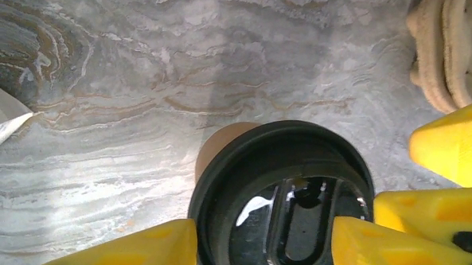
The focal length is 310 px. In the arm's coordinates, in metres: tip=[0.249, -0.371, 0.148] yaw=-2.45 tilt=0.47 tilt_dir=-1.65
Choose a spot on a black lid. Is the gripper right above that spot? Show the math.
Black lid: at (269, 196)
Spot straight below the gripper: (240, 203)
Offset right in the picture ≈ 0.010 m
Offset up in the picture ≈ 0.002 m
Picture right, in the arm's axes = (cos(yaw), sin(yaw)) = (cos(-2.45), sin(-2.45)) = (-0.770, -0.638)
Picture up, in the arm's axes = (-sin(yaw), cos(yaw)) = (0.638, -0.770)
Move = offset right × picture right + offset up × picture up = 0.010 × (-0.770, -0.638) + 0.002 × (0.638, -0.770) = (-0.006, -0.008) m
New position = tip + move = (0.249, -0.371) + (-0.006, -0.008) = (0.243, -0.379) m
Distance to move = √((-0.006)² + (-0.008)²) = 0.010 m
Lined up (within 0.02 m)? 0.010 < 0.02, so yes
